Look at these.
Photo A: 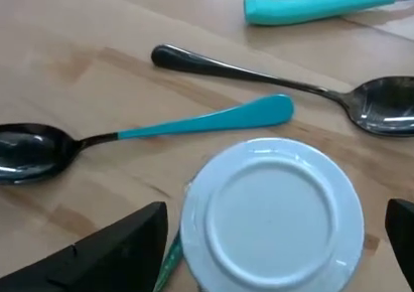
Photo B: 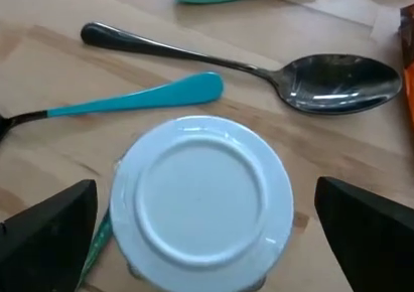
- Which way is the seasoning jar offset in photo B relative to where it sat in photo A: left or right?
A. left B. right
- A
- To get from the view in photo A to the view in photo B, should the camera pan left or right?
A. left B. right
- B
